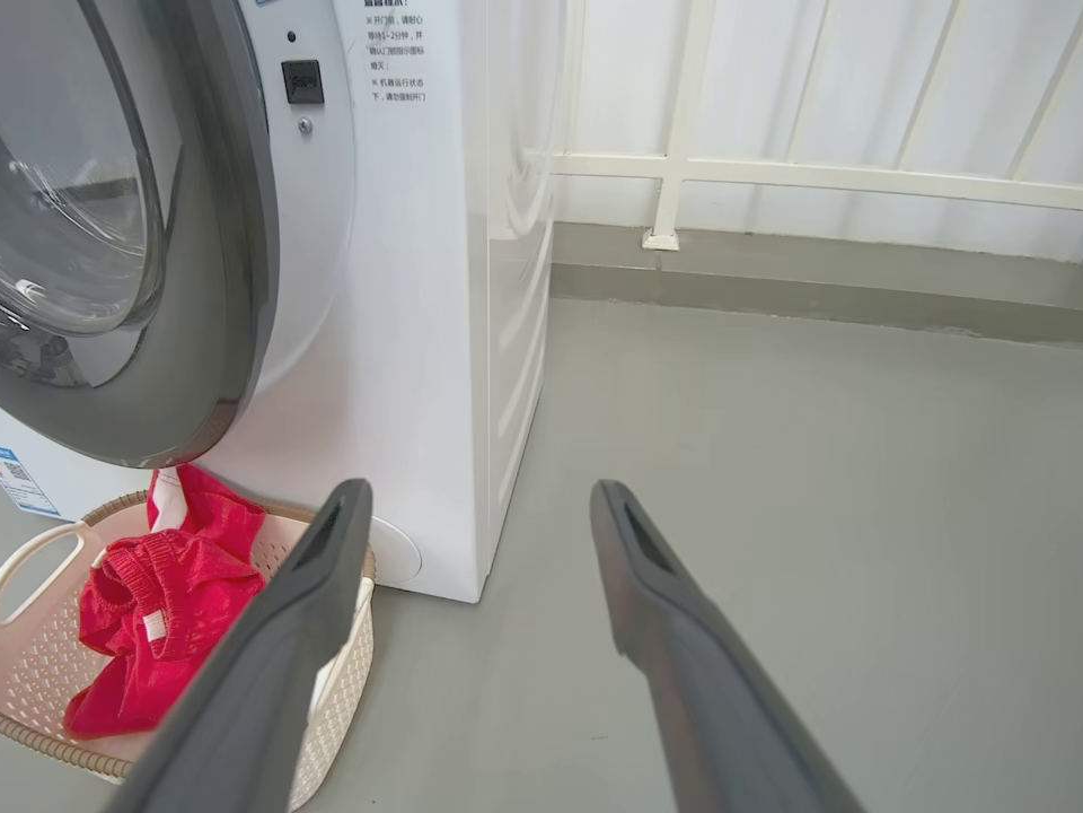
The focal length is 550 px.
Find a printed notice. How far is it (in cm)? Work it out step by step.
Location: (396, 52)
Edge pixels: (366, 53), (427, 49)
Size in pixels = √((427 − 366)² + (53 − 49)²) = 61 px
True size ≈ 3.5 cm
Depth = focal length × true size / size in pixels = 550 × 3.5 / 61 = 31.6 cm
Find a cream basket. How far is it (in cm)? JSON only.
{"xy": [25, 664], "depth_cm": 49.0}
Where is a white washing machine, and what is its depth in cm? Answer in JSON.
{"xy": [325, 221], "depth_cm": 39.1}
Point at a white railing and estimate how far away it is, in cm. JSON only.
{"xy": [671, 167], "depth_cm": 118.3}
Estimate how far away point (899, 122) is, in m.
1.091
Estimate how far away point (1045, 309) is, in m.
1.020
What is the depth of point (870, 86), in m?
1.072
